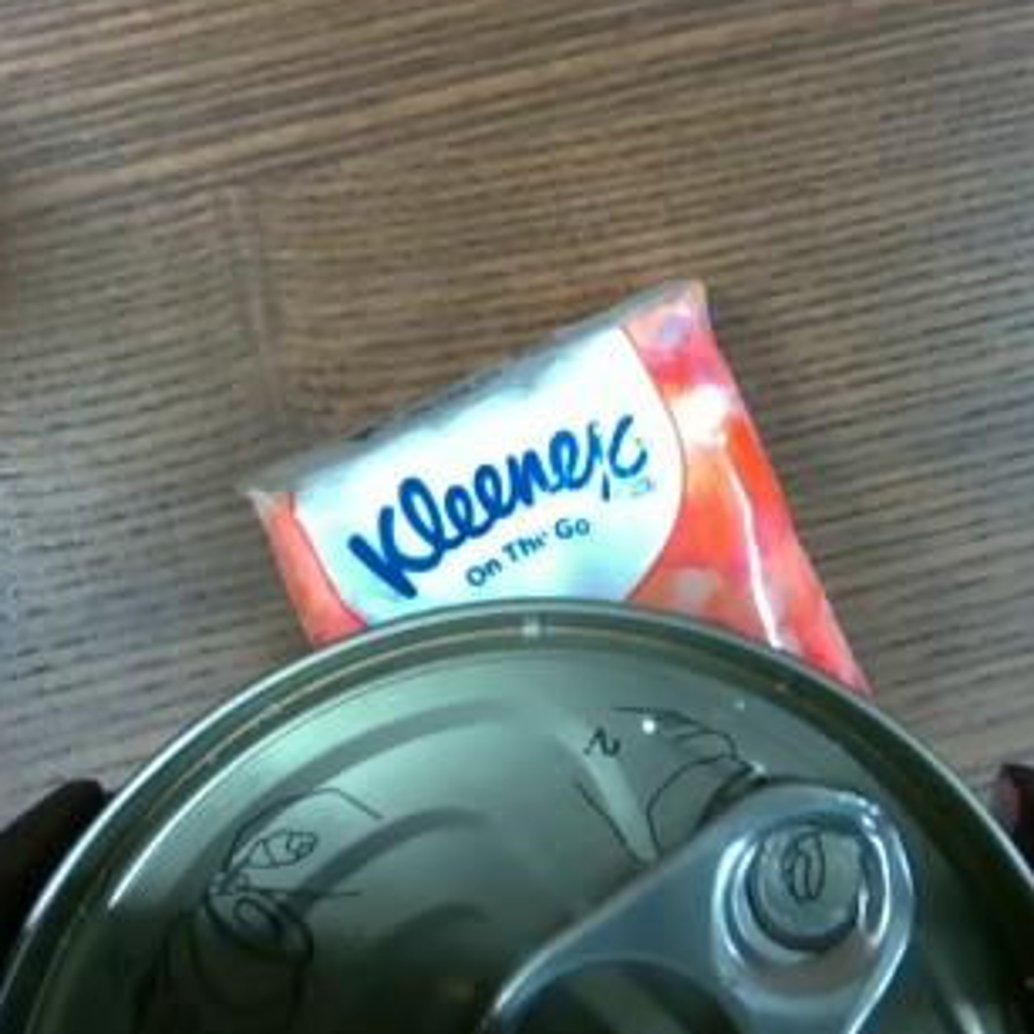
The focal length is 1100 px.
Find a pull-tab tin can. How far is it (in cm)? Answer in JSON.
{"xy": [493, 799], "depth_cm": 7.6}
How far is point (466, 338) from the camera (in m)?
0.132
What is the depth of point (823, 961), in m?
0.073
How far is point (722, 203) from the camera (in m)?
0.135
